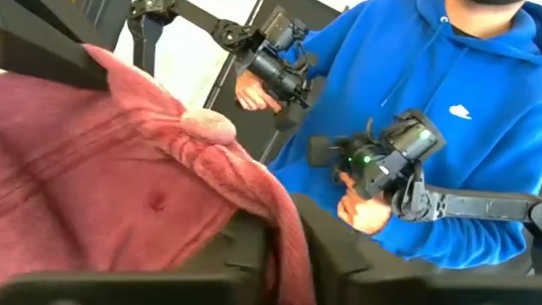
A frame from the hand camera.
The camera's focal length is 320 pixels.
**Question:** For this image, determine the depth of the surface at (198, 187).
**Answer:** 117 millimeters

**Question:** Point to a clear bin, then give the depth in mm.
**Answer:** I don't see the clear bin anywhere in the frame.

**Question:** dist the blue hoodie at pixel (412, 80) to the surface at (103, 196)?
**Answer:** 590 millimeters

